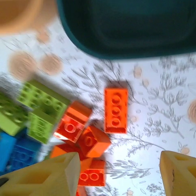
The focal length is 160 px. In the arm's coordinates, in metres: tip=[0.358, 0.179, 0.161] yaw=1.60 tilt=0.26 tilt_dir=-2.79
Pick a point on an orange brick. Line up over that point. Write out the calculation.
Orange brick: pixel (116, 110)
Going straight down, the gripper lands at: (126, 106)
Gap right in the image ≈ -0.014 m
Gap up in the image ≈ -0.006 m
Image right, in the arm's axes = (cos(yaw), sin(yaw)) = (cos(1.60), sin(1.60)) = (-0.029, 1.000)
Image up, in the arm's axes = (-sin(yaw), cos(yaw)) = (-1.000, -0.029)
Move = gap right × image right + gap up × image up = -0.014 × (-0.029, 1.000) + (-0.006) × (-1.000, -0.029) = (0.006, -0.014) m
Target = tip + move = (0.358, 0.179) + (0.006, -0.014) = (0.364, 0.165) m
Distance to move = √(0.006² + (-0.014)²) = 0.015 m
Lined up to begin with (within 0.02 m)? 0.015 < 0.02, so yes
